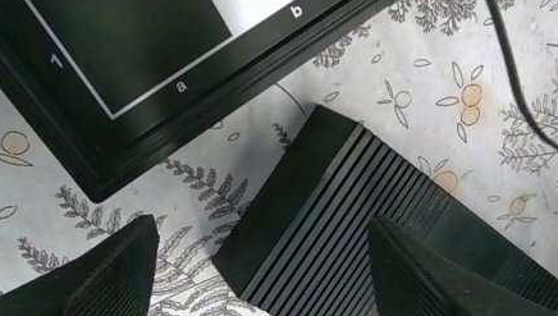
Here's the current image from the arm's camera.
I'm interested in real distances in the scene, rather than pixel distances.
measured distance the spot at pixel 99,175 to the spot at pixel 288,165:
6.8 cm.
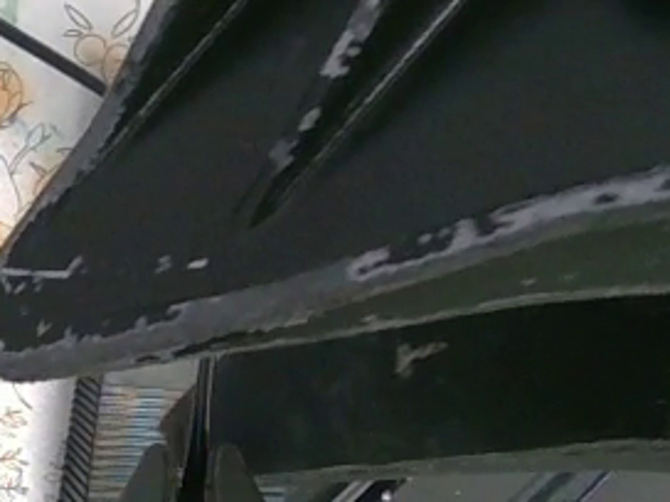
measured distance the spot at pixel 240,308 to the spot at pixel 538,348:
5.9 cm.
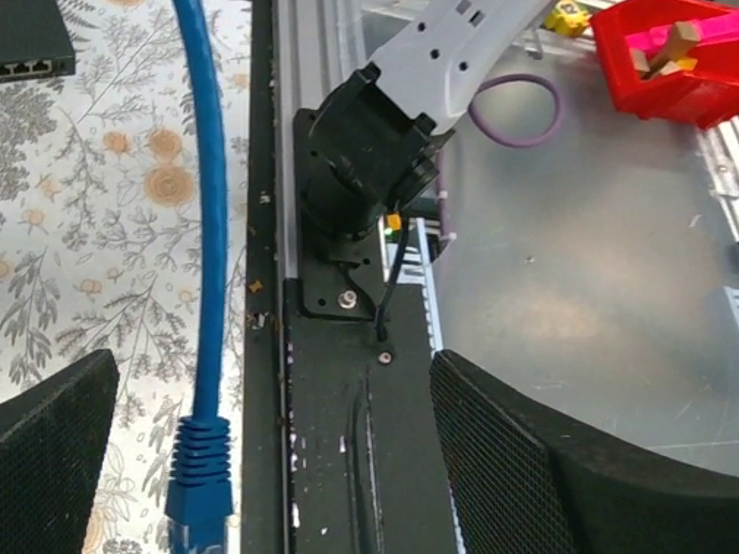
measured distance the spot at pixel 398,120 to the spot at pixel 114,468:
28.5 cm.
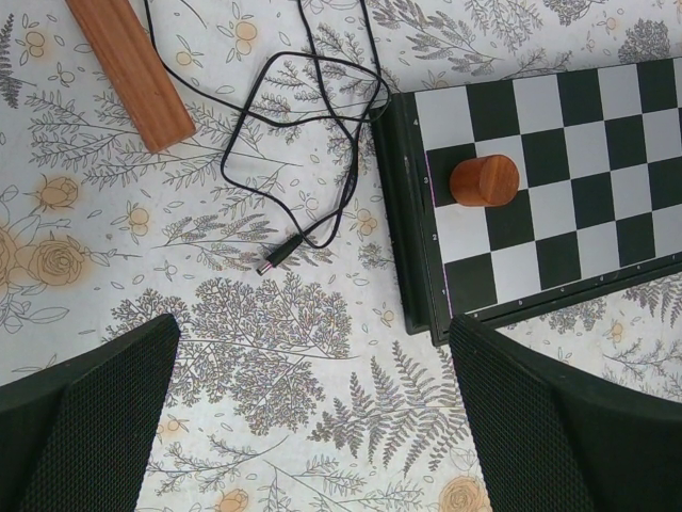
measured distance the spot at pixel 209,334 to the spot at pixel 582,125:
28.6 cm.
